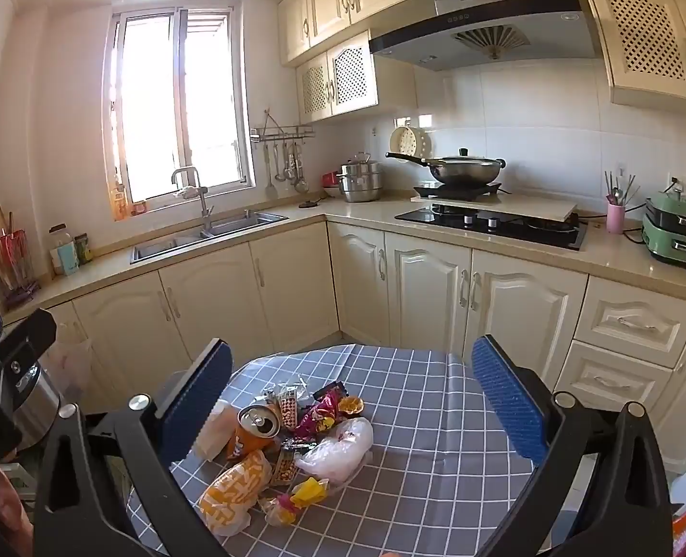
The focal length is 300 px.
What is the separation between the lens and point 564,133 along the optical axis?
898mm

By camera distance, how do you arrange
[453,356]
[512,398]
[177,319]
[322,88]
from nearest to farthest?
[512,398], [453,356], [177,319], [322,88]

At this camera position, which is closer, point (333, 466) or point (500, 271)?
point (333, 466)

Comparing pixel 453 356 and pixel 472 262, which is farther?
pixel 472 262

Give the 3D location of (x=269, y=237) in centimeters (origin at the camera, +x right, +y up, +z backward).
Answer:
(-33.7, 18.4, -133.1)

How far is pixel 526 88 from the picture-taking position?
947 millimetres

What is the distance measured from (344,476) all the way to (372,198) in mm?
1604

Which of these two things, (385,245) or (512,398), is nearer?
(512,398)

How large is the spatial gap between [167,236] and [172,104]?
32.46 inches

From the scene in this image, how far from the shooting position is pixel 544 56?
0.79 metres

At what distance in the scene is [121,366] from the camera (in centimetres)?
100.1

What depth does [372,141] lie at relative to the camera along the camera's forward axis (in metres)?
1.81

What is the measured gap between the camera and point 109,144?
1.18 metres

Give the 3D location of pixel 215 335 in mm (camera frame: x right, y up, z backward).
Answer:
(-590, -273, -1273)

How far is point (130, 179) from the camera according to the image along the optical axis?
1.36 metres

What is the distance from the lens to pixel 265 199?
6.108ft

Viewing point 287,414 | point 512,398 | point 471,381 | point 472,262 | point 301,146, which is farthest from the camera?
point 301,146

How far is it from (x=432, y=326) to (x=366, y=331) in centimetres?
47.1

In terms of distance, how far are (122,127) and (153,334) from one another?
1.22 meters

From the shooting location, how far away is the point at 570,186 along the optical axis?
971 millimetres

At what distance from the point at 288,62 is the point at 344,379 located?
1944mm

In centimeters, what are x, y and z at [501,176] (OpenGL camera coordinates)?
(77.1, 48.3, -123.5)

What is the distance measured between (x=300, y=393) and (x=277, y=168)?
1.71m
